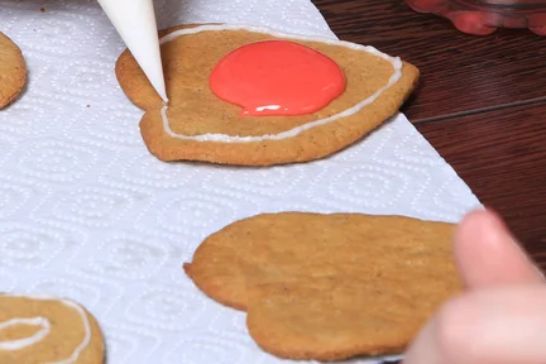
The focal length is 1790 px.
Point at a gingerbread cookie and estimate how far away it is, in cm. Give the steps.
Location: (263, 95)
Endpoints: (129, 97), (410, 92)
Size in the image = sqrt((410 - 129)^2 + (97 - 92)^2) = 281 px
Physical size ≈ 9.3 cm
Distance = focal length * physical size / size in the image = 1790 * 9.3 / 281 = 59.2 cm
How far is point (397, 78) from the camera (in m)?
0.592
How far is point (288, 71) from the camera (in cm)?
59.4
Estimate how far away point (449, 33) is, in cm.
62.5
